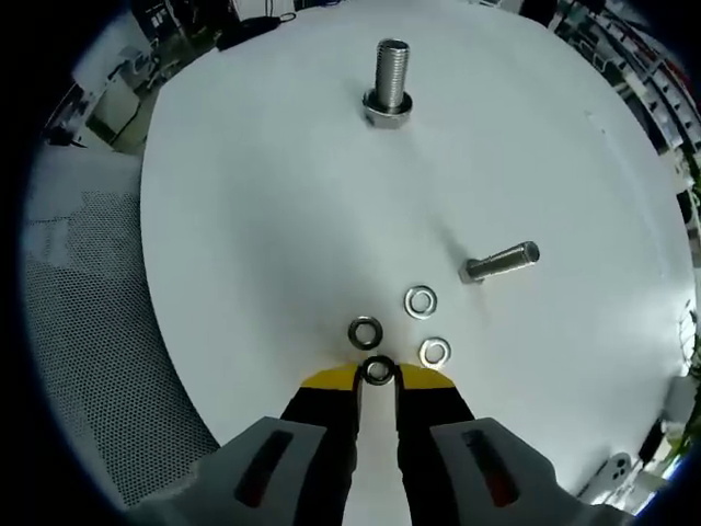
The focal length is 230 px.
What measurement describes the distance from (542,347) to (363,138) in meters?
0.198

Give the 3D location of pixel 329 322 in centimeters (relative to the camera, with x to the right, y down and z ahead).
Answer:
(-2.1, 3.3, 12.7)

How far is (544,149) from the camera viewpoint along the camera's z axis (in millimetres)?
150

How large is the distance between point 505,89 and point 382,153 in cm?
18.4

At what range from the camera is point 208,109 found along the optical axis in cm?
16.1

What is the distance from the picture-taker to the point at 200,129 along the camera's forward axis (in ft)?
0.508

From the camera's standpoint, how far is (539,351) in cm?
12.2

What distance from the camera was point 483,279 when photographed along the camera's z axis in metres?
0.129

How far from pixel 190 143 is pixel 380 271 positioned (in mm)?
217

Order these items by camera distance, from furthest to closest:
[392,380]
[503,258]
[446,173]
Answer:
[446,173] > [392,380] > [503,258]

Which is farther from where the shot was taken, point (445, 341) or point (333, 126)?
point (333, 126)

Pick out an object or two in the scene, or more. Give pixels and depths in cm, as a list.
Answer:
- upright stud (390, 86): 11.6 cm
- washer (380, 370): 12.0 cm
- table (251, 220): 13.7 cm

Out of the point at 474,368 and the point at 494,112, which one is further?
the point at 494,112

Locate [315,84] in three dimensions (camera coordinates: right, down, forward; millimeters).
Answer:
(-45, -162, 159)

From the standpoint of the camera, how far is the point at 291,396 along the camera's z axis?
12.0 centimetres

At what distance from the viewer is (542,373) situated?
0.393 ft

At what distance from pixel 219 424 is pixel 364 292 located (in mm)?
149

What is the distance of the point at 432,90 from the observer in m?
0.158
